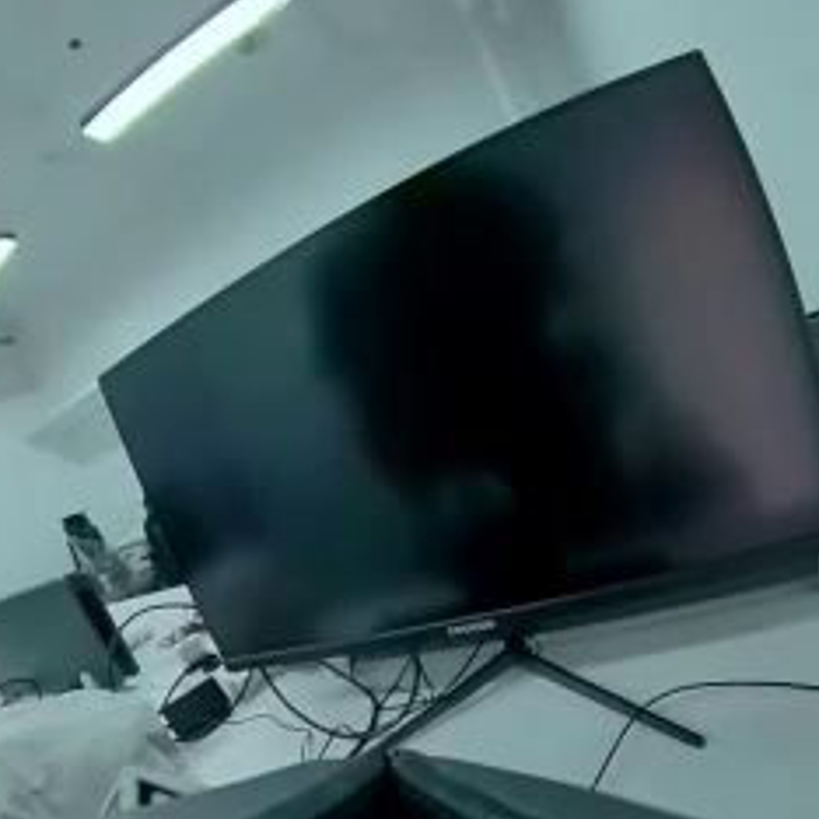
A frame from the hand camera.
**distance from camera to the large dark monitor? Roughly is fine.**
About 15 inches.

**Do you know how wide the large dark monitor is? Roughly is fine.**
My estimate is 15 inches.

